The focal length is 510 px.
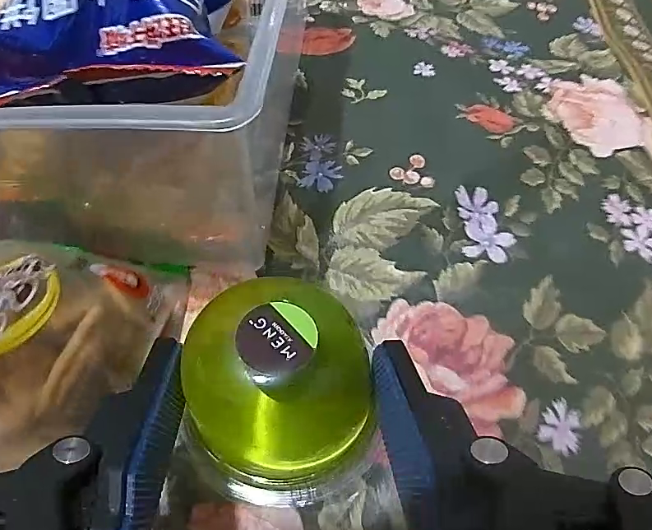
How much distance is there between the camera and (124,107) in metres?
0.100

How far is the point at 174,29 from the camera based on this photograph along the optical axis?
0.102 meters

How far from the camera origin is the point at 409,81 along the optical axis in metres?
0.206

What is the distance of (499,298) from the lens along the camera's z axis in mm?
153

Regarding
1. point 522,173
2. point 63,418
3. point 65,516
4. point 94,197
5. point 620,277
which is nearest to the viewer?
point 65,516

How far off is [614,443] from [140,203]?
152 millimetres

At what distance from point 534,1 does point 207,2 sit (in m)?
0.237

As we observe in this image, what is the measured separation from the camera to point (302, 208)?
172mm

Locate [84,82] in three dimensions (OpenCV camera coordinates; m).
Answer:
(-0.057, -0.043, 0.106)

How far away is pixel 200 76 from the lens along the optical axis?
10.4 centimetres

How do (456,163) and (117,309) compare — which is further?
(456,163)

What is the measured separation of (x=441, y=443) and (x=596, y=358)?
0.282ft

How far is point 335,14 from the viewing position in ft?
0.796

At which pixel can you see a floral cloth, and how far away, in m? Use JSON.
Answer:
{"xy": [496, 146], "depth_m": 0.184}

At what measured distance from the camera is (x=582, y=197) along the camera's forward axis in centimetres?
17.1

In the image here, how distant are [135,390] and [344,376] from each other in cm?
4.4

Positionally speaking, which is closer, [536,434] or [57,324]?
[57,324]

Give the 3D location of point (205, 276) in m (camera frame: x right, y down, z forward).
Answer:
(-0.038, 0.004, 0.159)
